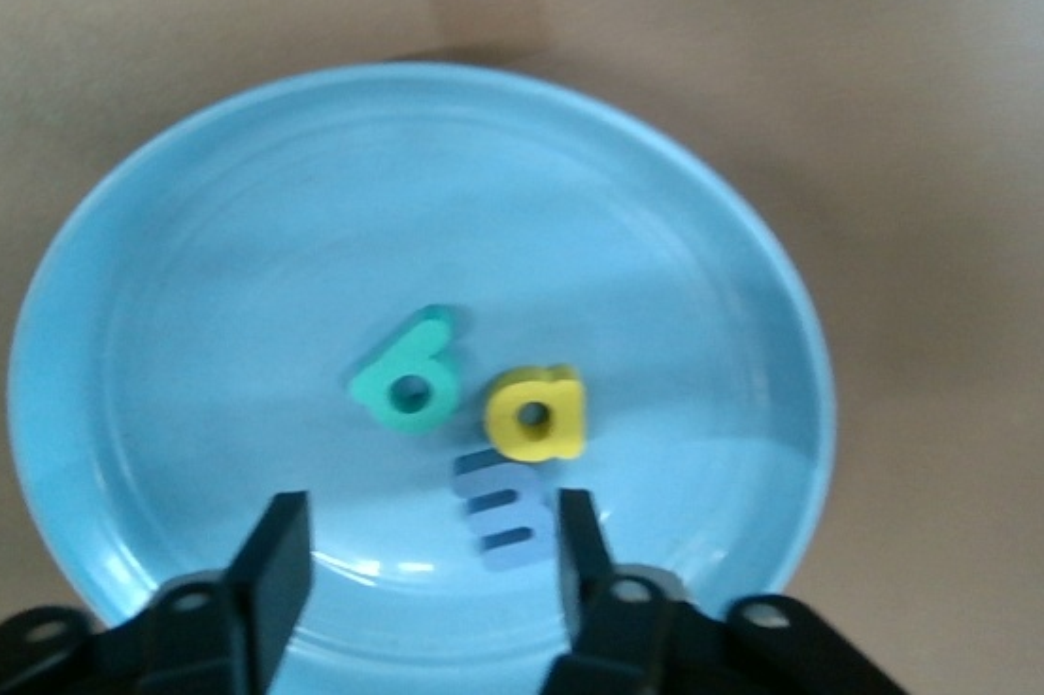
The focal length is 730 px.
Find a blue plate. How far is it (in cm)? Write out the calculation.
Position in the image: (212, 297)
Edges: (10, 379), (829, 379)
Span in pixels = 829 - 10 = 819 px
Physical span ≈ 18.9 cm
Depth = focal length * physical span / span in pixels = 730 * 18.9 / 819 = 16.8 cm
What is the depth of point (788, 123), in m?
0.172
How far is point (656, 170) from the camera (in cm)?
15.6
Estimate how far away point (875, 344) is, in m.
0.192
